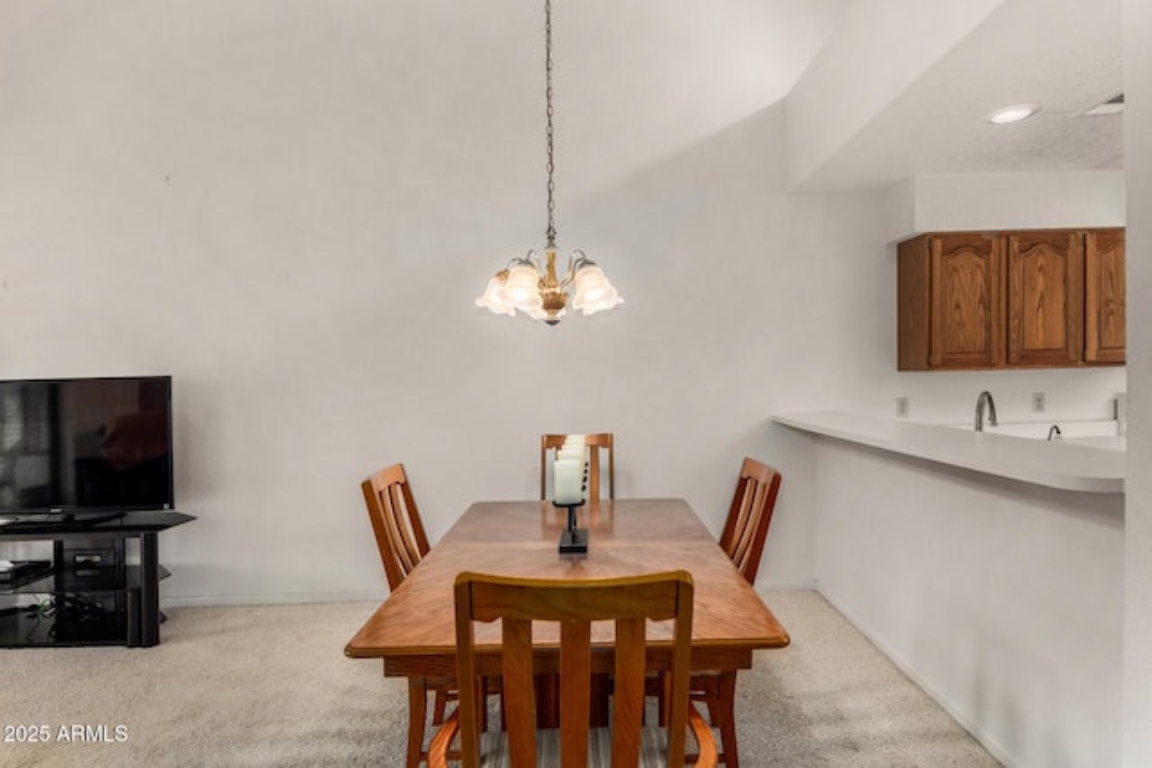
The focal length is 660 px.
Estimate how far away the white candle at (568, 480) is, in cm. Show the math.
Edge pixels: (568, 459), (567, 506)
True size ≈ 14.6 cm
Size in pixels = √((568 - 567)² + (506 - 459)²) = 47 px
Depth = focal length × true size / size in pixels = 660 × 14.6 / 47 = 205.0 cm
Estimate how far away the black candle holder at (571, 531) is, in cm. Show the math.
Edge pixels: (570, 503), (574, 554)
True size ≈ 16.1 cm
Size in pixels = √((574 - 570)² + (554 - 503)²) = 51 px
Depth = focal length × true size / size in pixels = 660 × 16.1 / 51 = 208.4 cm
